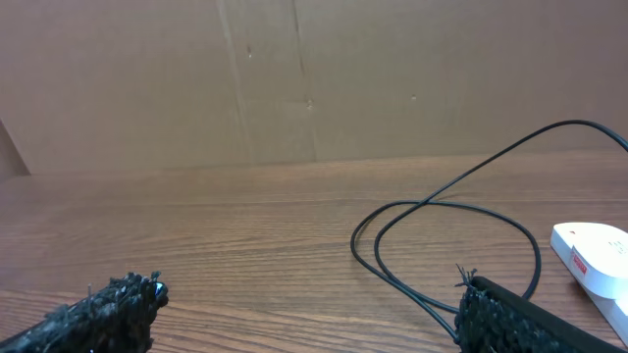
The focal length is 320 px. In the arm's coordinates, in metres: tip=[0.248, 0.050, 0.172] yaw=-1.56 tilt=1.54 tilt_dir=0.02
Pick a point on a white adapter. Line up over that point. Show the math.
White adapter: at (590, 244)
Going straight down, the gripper lands: below the image
Error right in the image: about 0.223 m
Error up in the image: about 0.152 m
Image right, in the arm's axes = (cos(yaw), sin(yaw)) = (cos(-1.56), sin(-1.56)) = (0.011, -1.000)
Image up, in the arm's axes = (-sin(yaw), cos(yaw)) = (1.000, 0.011)
Move = error right * image right + error up * image up = 0.223 * (0.011, -1.000) + 0.152 * (1.000, 0.011) = (0.154, -0.221) m
New position = tip + move = (0.248, 0.050) + (0.154, -0.221) = (0.402, -0.171) m
Distance to move = sqrt(0.154^2 + (-0.221)^2) = 0.269 m
Lined up already (within 0.02 m)? 0.269 >= 0.02, so no
